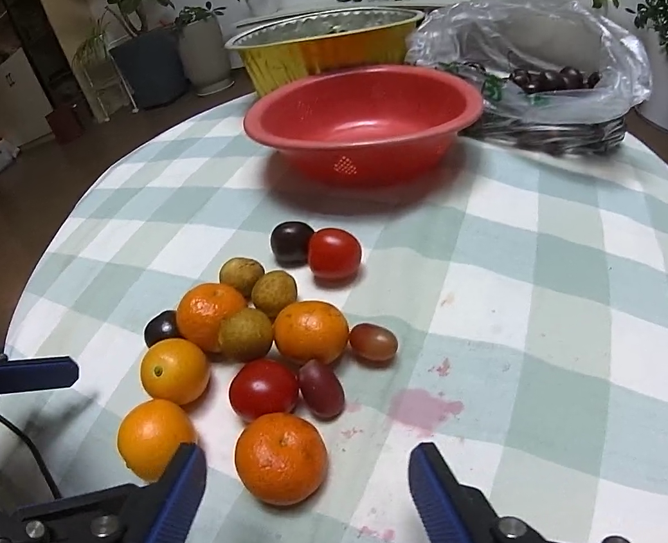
Estimate how far from the lens pixel (191, 397) is. Measure in cm. No need to be exact. Write numbers in words. eighteen centimetres
Let me know the depth of pixel (472, 410). Measure in cm. No need to be exact. Write numbers in words. seventeen centimetres
How far off is pixel (191, 397) from pixel (546, 345), in cm? No need to be exact. Write numbers in words. nineteen centimetres
how far away is pixel (584, 458) from the camera in this shot
Measure in cm. No need to be exact. Write numbers in words. fourteen centimetres
Which is more close to camera, pixel (119, 51) or pixel (341, 396)? pixel (341, 396)
How far does the camera sit from pixel (297, 92), in cm? No need to be exact. Write numbers in words. thirty-seven centimetres
Depth of pixel (546, 345) from the viewer, in cm? No need to be exact. Write numbers in words. nineteen centimetres
